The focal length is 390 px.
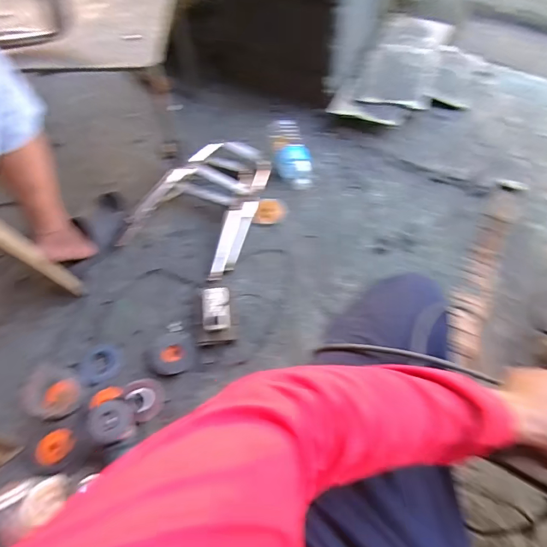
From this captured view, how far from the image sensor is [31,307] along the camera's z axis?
1.03 metres

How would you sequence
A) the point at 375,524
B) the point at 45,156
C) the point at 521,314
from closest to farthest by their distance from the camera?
the point at 375,524 → the point at 521,314 → the point at 45,156

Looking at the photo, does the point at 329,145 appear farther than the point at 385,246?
Yes

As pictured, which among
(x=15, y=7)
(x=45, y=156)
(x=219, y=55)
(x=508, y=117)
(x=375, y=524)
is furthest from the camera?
(x=219, y=55)

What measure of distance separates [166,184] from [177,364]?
1.656 feet

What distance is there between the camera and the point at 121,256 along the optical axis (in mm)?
1103

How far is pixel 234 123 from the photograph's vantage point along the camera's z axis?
143.5cm

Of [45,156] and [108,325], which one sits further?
[108,325]

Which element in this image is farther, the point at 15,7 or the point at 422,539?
the point at 15,7

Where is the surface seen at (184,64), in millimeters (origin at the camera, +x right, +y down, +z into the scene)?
(-290, -683, 1289)

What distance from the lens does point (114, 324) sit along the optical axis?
1.03m

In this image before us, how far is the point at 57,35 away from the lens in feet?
2.64

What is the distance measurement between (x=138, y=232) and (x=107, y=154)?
36.7 centimetres

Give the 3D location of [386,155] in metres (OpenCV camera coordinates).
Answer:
(0.351, -0.368, 1.228)

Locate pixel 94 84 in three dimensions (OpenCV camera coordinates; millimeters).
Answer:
(-559, -591, 1233)

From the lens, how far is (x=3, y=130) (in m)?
0.67

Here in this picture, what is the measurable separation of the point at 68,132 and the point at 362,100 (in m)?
0.92

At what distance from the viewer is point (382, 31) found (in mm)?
1379

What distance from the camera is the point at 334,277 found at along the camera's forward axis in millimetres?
1037

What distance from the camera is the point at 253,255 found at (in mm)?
1067

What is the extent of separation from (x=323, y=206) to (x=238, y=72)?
0.75 m

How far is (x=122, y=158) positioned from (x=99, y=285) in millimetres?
490

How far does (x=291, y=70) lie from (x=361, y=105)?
1.572 ft
